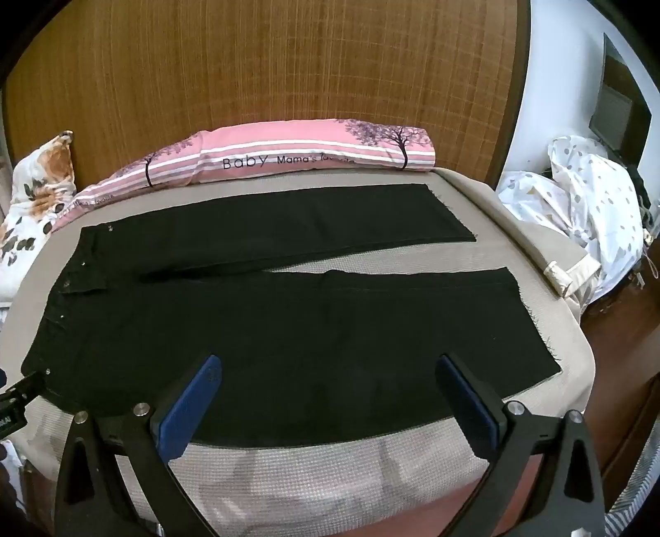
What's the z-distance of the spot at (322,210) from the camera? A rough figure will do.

41 centimeters

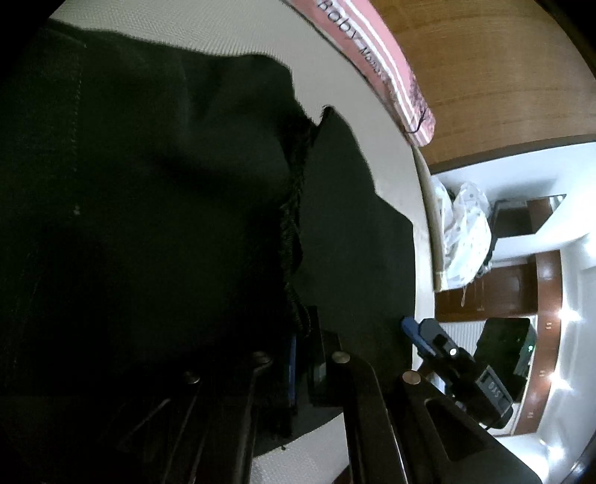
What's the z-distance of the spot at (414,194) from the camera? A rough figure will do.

49 centimeters

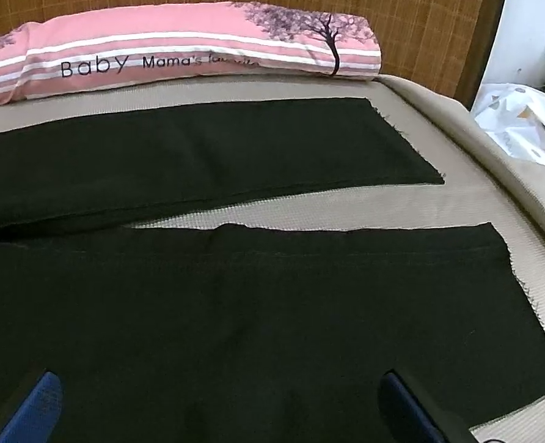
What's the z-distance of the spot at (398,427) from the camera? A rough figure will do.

9 centimeters

